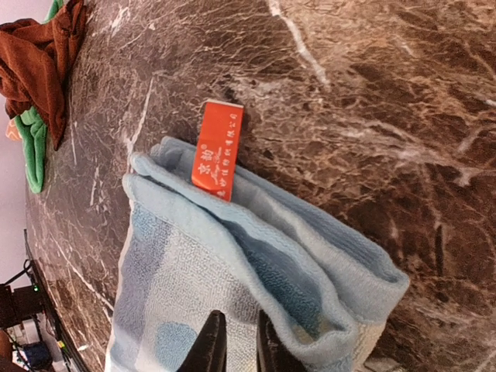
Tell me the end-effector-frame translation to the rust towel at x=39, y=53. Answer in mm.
Left by 237 mm, up by 132 mm, forward by 204 mm.
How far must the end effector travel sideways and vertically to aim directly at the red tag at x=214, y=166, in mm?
Left by 10 mm, up by 52 mm.
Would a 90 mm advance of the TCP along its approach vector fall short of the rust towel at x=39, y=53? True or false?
True.
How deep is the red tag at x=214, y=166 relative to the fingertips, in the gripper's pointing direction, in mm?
30 mm.
